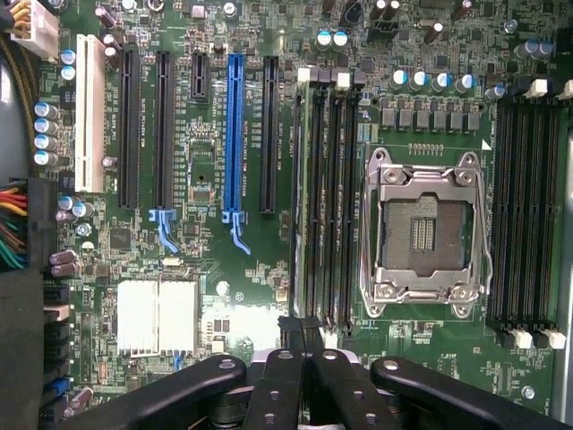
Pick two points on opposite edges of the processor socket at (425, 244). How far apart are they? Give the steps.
Real size ≈ 8.3 cm
Edge pixels: (425, 302), (426, 165)
Apparent size = √((426 − 425)² + (302 − 165)²) = 137 px
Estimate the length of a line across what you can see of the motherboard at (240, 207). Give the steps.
Real size ≈ 30.4 cm
Edge pixels: (59, 207), (560, 207)
Apparent size = 560 − 59 = 501 px
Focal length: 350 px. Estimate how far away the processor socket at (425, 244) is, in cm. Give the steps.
Depth = focal length × real size / apparent size = 350 × 8.3 / 137 = 21.2 cm
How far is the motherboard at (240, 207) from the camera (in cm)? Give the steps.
Depth = focal length × real size / apparent size = 350 × 30.4 / 501 = 21.2 cm
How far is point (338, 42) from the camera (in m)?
0.203
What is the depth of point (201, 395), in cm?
8.8
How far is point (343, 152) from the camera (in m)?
0.213
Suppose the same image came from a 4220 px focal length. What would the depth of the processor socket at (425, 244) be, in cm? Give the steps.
Depth = focal length × real size / apparent size = 4220 × 8.3 / 137 = 255.7 cm
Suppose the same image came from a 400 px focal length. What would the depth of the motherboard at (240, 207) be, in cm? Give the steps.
Depth = focal length × real size / apparent size = 400 × 30.4 / 501 = 24.3 cm
